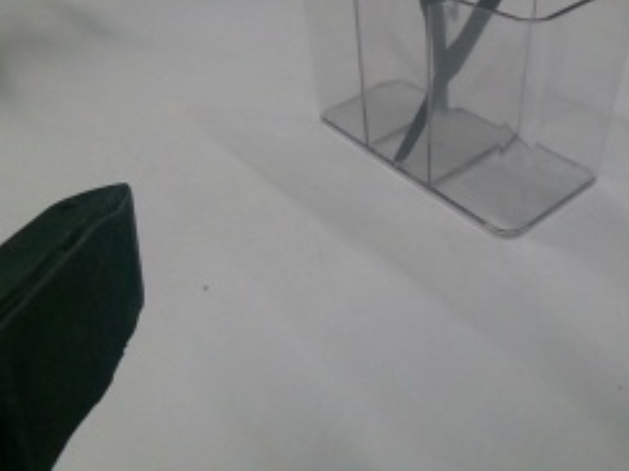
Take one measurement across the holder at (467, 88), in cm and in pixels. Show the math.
True span ≈ 12.7 cm
Edges: (313, 40), (617, 82)
Span in the image = √((617 − 313)² + (82 − 40)²) = 307 px
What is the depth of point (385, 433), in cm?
15.4
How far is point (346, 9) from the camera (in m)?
0.226
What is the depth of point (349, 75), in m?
0.248
